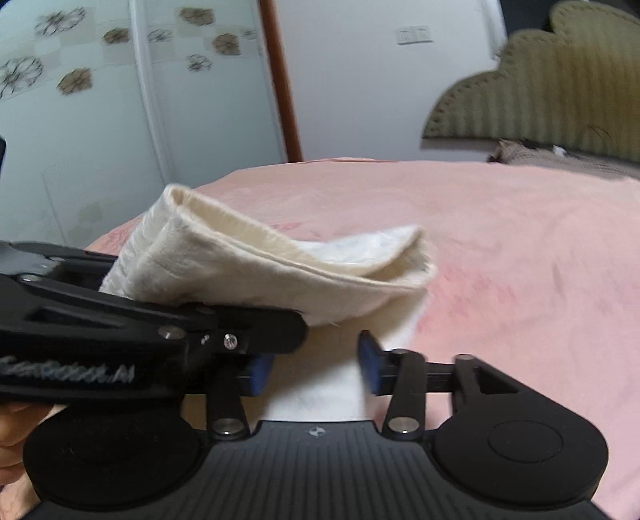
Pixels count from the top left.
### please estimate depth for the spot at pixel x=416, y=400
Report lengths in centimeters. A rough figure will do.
7

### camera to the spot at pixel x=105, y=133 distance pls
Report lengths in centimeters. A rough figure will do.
75

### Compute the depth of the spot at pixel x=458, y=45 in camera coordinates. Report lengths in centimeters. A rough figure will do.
97

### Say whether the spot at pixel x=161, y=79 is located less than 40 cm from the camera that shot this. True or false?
false

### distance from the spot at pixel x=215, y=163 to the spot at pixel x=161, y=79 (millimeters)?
486

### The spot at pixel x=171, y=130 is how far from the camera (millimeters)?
1010

